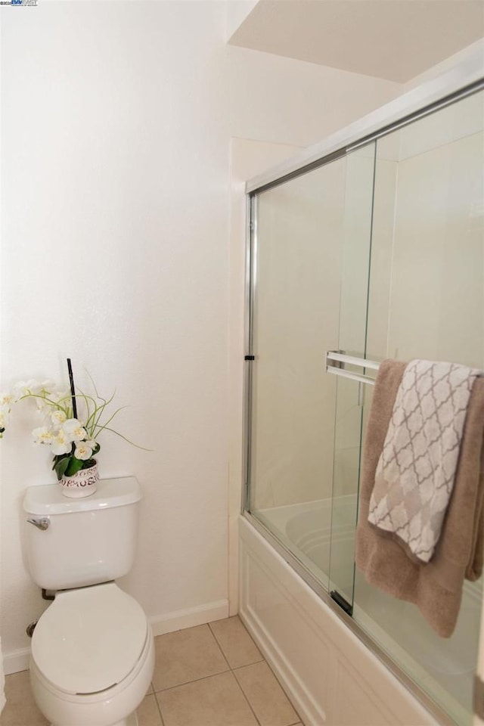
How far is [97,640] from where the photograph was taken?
1486mm

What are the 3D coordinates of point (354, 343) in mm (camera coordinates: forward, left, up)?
(1521, -337, 58)

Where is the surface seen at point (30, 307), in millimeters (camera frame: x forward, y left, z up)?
(1764, 736, 193)

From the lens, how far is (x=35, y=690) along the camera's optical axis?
1419 mm

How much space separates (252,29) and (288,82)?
277 millimetres

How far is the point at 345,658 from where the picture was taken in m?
1.45

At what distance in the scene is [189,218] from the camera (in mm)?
1961

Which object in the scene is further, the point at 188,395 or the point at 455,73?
the point at 188,395

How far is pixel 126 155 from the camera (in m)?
1.84

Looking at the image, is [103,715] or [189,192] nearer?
[103,715]

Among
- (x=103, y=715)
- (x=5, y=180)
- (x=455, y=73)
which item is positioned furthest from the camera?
(x=5, y=180)

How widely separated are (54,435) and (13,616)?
73 cm

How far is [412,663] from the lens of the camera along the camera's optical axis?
50.1 inches

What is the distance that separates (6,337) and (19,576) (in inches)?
34.8

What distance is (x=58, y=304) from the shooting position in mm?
1800

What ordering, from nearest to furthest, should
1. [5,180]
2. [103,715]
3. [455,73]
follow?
1. [455,73]
2. [103,715]
3. [5,180]

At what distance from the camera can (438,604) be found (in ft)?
3.38

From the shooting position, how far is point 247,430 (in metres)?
2.18

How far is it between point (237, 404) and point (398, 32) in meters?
1.51

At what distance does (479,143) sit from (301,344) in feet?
2.87

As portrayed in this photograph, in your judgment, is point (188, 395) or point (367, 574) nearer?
point (367, 574)

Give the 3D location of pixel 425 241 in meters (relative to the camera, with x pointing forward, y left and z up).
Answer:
(1.82, -0.66, 0.44)

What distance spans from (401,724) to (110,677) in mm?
754
